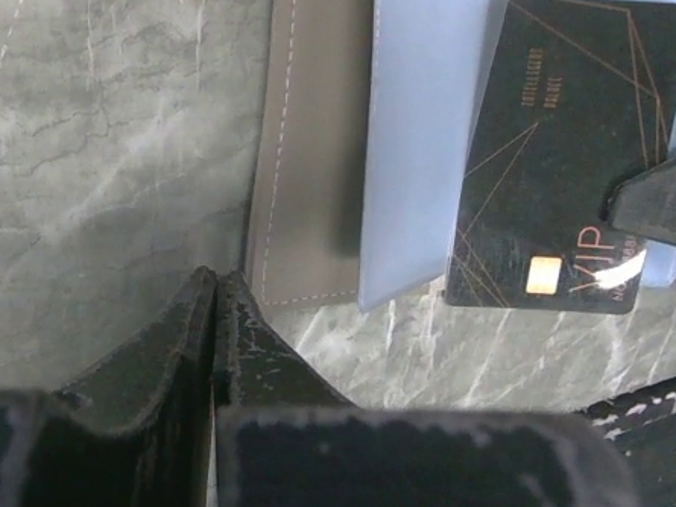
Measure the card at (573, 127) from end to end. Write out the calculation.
Physical size ≈ 8.4 cm
Edge pixels: (538, 309), (598, 0)
Size in the image = √((598 - 538)² + (309 - 0)²) = 315 px
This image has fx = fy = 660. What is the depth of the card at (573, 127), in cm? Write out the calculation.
Distance from the camera = focal length · physical size / size in the image = 660 · 8.4 / 315 = 17.6 cm
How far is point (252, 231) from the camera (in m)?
0.158
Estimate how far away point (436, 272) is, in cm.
18.2
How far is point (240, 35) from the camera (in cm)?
14.4
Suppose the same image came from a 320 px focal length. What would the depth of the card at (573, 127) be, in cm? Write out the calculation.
Distance from the camera = focal length · physical size / size in the image = 320 · 8.4 / 315 = 8.5 cm
